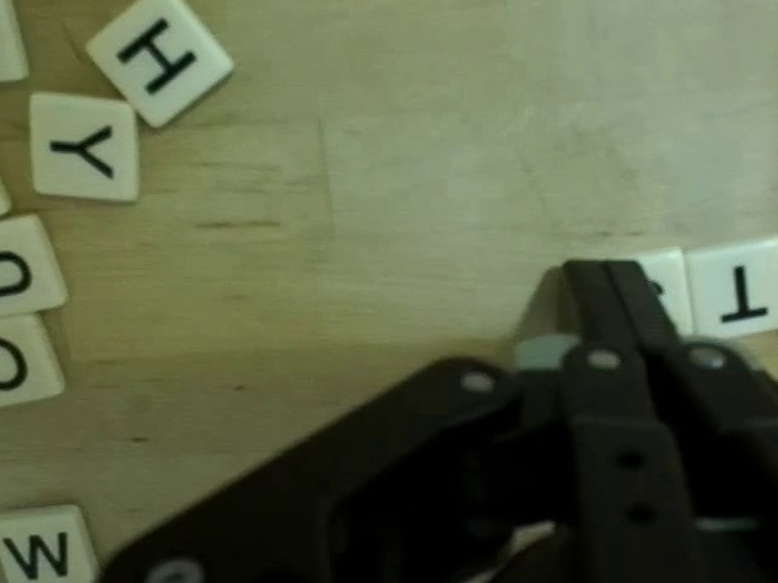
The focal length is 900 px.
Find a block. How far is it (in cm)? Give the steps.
Location: (158, 53)
Opposite edges: (124, 12), (194, 100)
Span in the image = √((194 − 124)² + (100 − 12)²) = 112 px
True span ≈ 1.9 cm
Distance = focal length × true span ÷ span in the image = 900 × 1.9 ÷ 112 = 15.3 cm
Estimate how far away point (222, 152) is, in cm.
16.7
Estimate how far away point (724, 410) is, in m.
0.113
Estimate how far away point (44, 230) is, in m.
0.172
